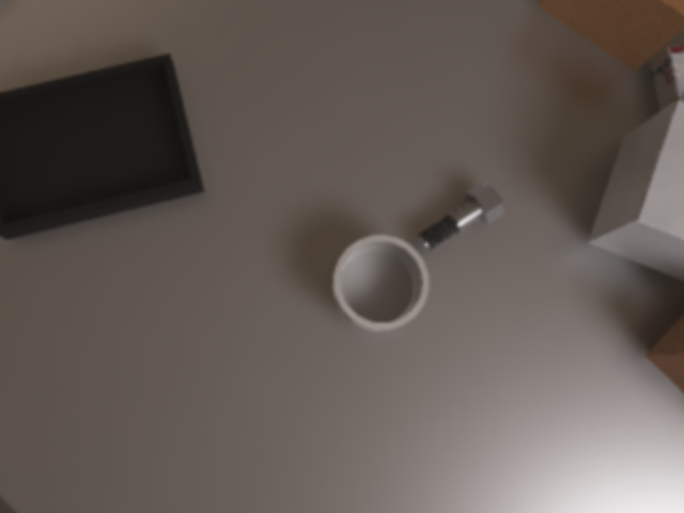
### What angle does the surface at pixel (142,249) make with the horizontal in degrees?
0 degrees

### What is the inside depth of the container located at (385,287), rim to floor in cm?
2.6 cm

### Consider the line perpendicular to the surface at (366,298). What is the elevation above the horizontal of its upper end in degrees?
90 degrees

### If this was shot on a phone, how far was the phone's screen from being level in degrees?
10 degrees

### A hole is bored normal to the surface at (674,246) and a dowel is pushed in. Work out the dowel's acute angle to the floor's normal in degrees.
89 degrees

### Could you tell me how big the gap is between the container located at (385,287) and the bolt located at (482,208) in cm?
1.0 cm

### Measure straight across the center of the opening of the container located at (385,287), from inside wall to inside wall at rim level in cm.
4.3 cm

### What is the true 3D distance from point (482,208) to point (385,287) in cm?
6.8 cm

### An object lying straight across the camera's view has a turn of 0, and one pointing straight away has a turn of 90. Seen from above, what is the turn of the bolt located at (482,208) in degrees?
33 degrees

